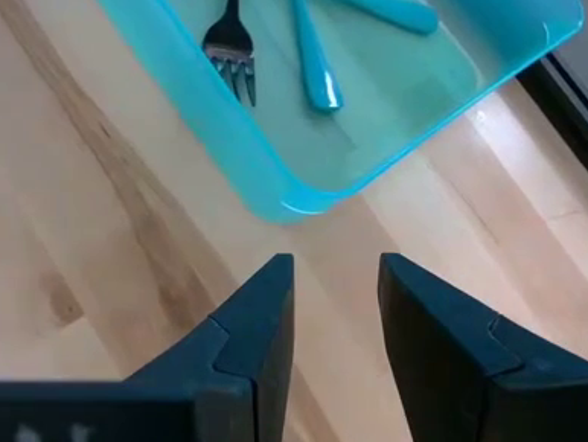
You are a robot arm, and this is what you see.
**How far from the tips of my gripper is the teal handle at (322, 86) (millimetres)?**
159 mm

